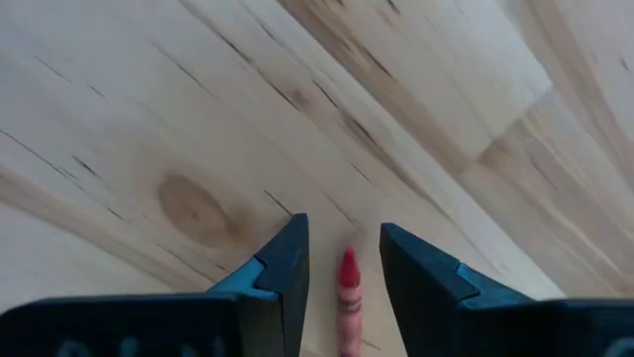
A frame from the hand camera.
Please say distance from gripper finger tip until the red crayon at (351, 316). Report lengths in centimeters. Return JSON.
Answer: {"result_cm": 3.1}
